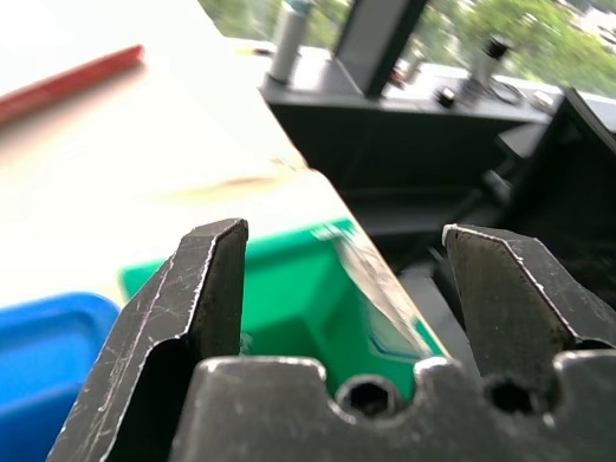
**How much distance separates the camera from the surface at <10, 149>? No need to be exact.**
Close to 31 centimeters.

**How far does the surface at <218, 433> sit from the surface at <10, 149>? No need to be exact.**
Close to 33 centimeters.

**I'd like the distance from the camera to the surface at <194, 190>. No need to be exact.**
Somewhere near 34 centimeters.

